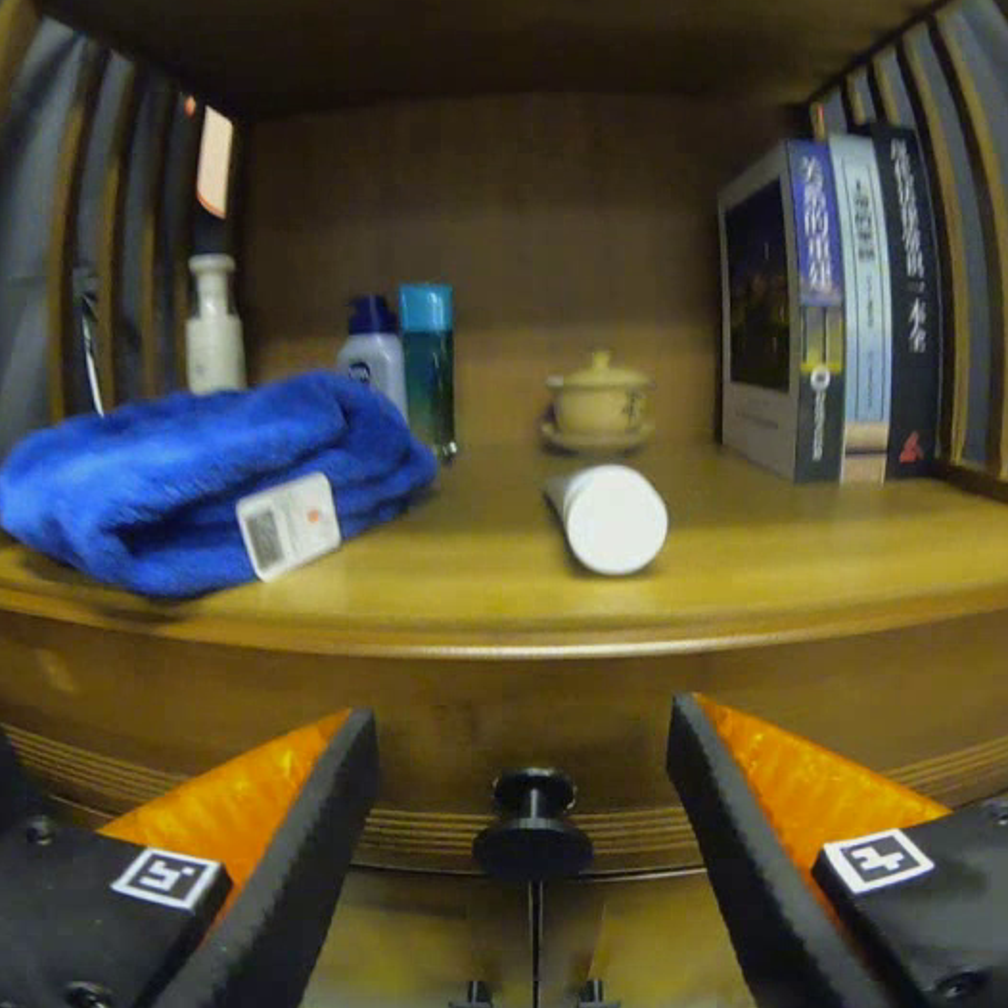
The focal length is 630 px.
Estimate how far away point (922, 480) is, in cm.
36.2
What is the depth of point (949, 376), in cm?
34.1
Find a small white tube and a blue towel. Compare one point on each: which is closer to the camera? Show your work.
Small white tube: at (608, 504), depth ~ 23.5 cm
Blue towel: at (123, 485), depth ~ 18.8 cm
Depths: 18.8 < 23.5
Closer: blue towel
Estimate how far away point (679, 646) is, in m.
0.194
